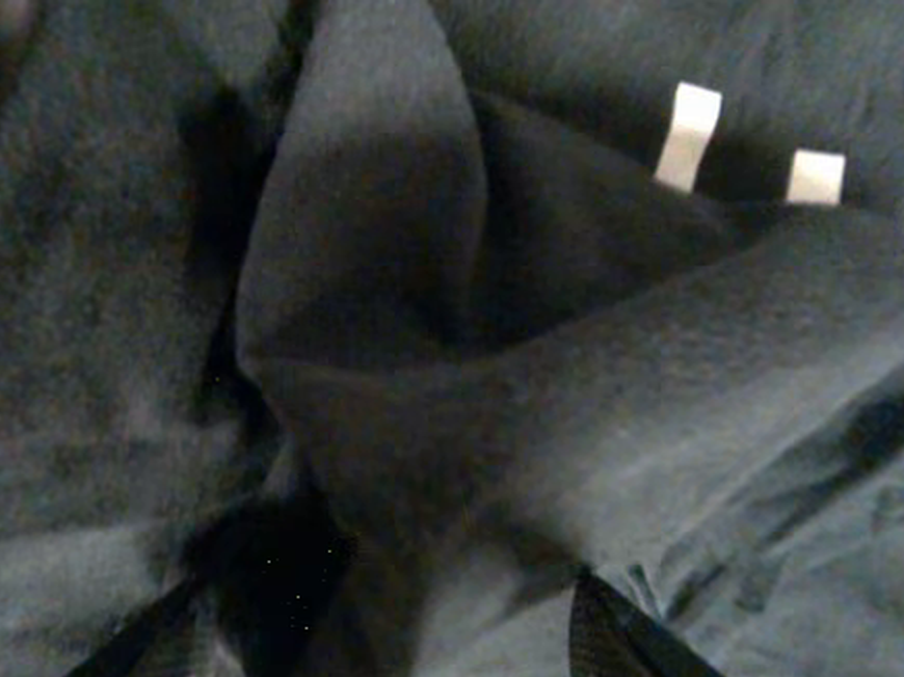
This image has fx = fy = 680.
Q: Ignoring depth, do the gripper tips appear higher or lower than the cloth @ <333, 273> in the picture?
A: lower
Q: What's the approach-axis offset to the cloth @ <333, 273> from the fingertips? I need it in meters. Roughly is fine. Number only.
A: 0.04
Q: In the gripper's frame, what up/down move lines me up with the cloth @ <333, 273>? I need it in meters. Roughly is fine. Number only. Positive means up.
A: 0.04
